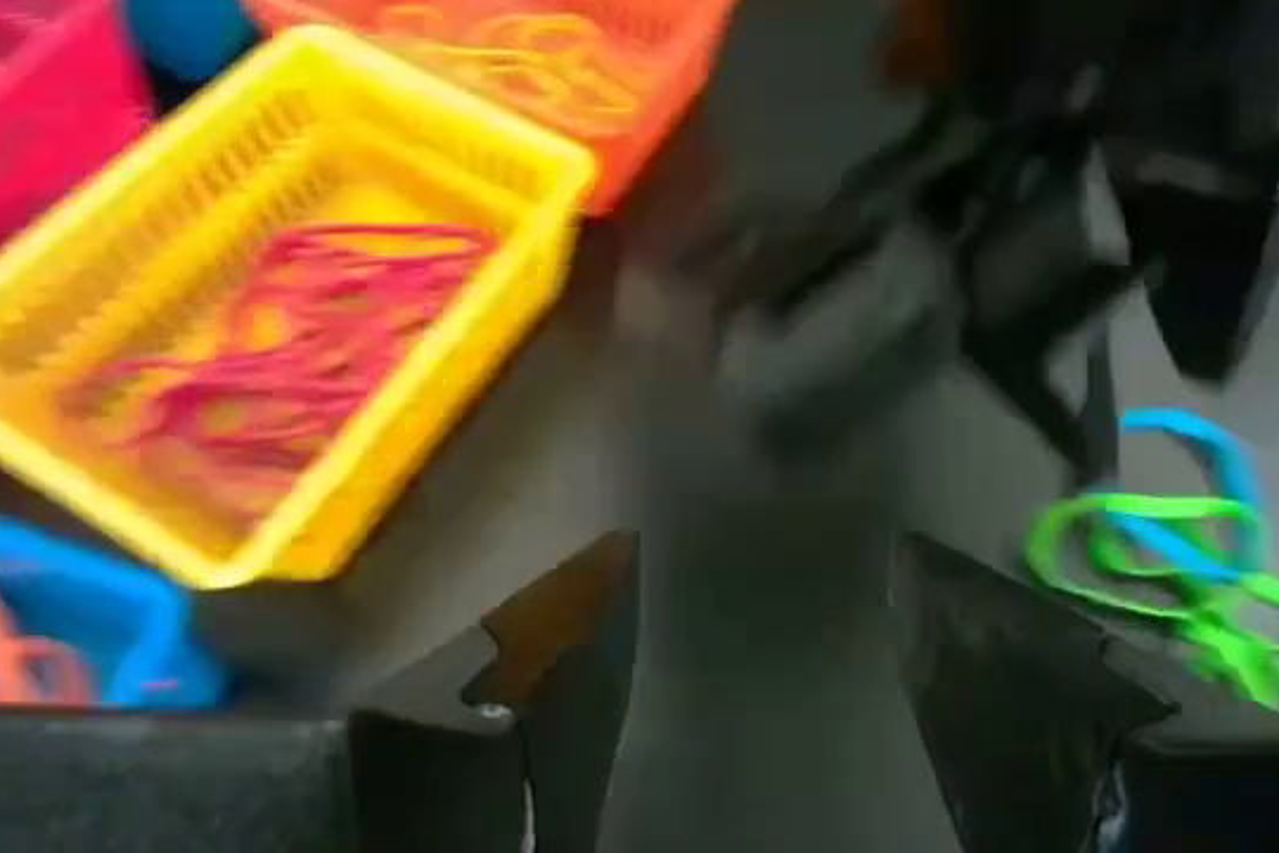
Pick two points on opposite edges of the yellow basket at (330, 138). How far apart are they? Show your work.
Physical size ≈ 15.6 cm
Edges: (74, 511), (424, 74)
Apparent size = √((424 - 74)² + (511 - 74)²) = 560 px
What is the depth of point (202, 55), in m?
0.291
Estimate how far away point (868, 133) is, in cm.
32.0
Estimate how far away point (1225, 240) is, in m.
0.154
